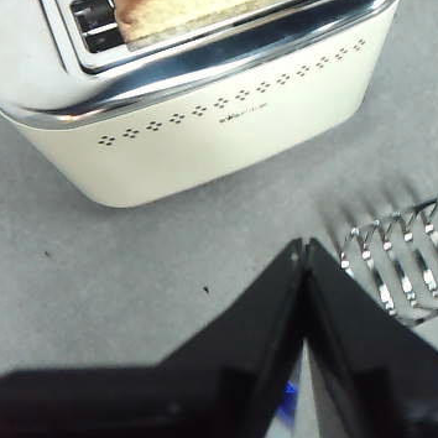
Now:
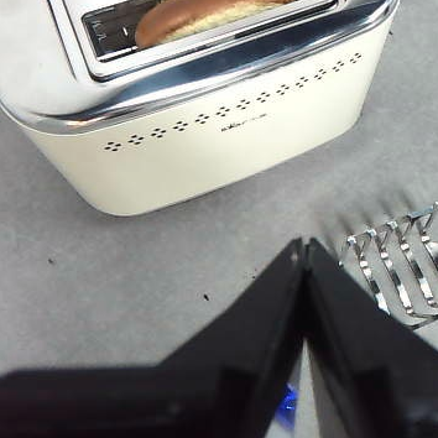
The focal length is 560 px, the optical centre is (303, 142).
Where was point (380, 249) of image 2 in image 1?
[383, 239]
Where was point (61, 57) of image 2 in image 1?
[50, 48]
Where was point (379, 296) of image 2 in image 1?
[382, 288]
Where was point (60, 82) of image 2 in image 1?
[49, 74]
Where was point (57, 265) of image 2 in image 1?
[54, 257]
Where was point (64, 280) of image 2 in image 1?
[61, 272]
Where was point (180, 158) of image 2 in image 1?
[177, 150]
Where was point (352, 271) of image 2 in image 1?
[353, 264]
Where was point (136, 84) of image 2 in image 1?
[130, 76]
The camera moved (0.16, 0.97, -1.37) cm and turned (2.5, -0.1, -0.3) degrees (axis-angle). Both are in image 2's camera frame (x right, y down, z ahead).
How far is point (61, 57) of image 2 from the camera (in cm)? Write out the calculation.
In image 1: (50, 48)
Lens distortion: small
Without the rotation = (50, 48) rotated by (-2.5, 0.1, 0.3) degrees = (53, 72)
Shift in y = 72 − 57 = 15 px
Pixels from centre = 72 − 142 = -70 px
Depth = (focal length × move down − pixels from centre × move ahead) ÷ shift = (560 × 0.97 − (-70) × (-1.37)) ÷ 15 = (543.2 − 95.9) ÷ 15 = 447.3 ÷ 15 = 29.8 cm
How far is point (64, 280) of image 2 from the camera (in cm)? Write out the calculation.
In image 1: (61, 272)
Lens distortion: small
Without the rotation = (61, 272) rotated by (-2.5, 0.1, 0.3) degrees = (59, 297)
Shift in y = 297 − 280 = 17 px
Pixels from centre = 297 − 142 = 155 px
Depth = (focal length × move down − pixels from centre × move ahead) ÷ shift = (560 × 0.97 − 155 × (-1.37)) ÷ 17 = (543.2 − (-212.35)) ÷ 17 = 755.55 ÷ 17 = 44.4 cm
